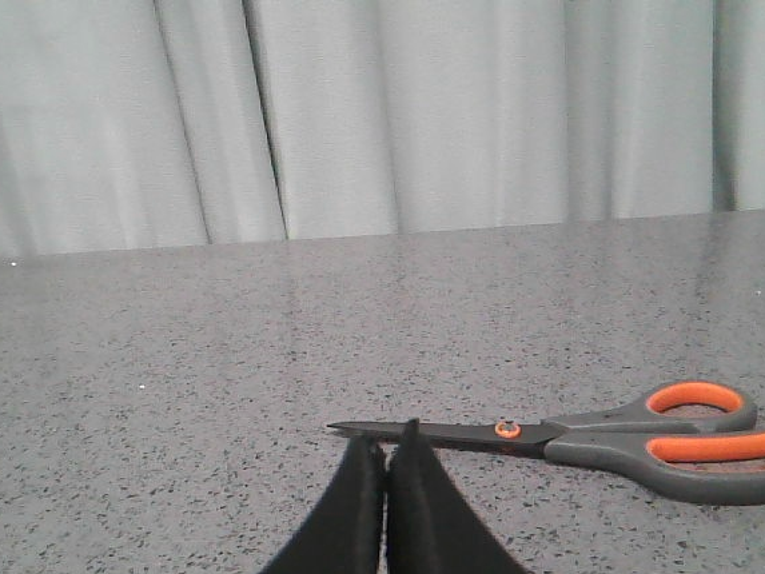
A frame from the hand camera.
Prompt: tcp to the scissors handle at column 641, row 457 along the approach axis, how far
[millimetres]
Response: 121 mm

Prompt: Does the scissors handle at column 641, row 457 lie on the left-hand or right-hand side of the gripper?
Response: right

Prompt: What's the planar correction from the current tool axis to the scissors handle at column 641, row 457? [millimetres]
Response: right: 101 mm, down: 79 mm

